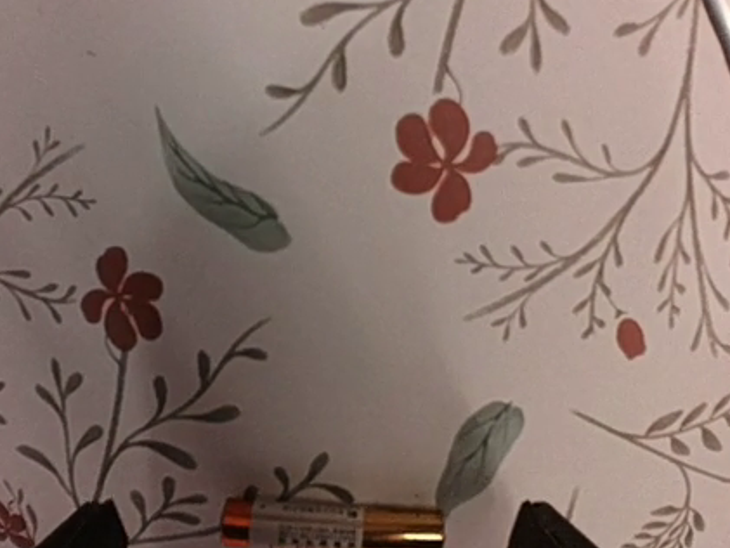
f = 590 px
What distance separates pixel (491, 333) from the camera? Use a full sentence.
In this image, the depth of pixel (491, 333) is roughly 10 centimeters.
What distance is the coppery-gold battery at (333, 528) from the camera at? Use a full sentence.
The z-distance from the camera to the coppery-gold battery at (333, 528) is 11 centimeters.
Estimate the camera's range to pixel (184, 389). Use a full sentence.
Pixel (184, 389) lies at roughly 11 centimeters from the camera.
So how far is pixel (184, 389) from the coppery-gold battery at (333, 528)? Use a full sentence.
The segment joining pixel (184, 389) and the coppery-gold battery at (333, 528) has a length of 4 centimeters.
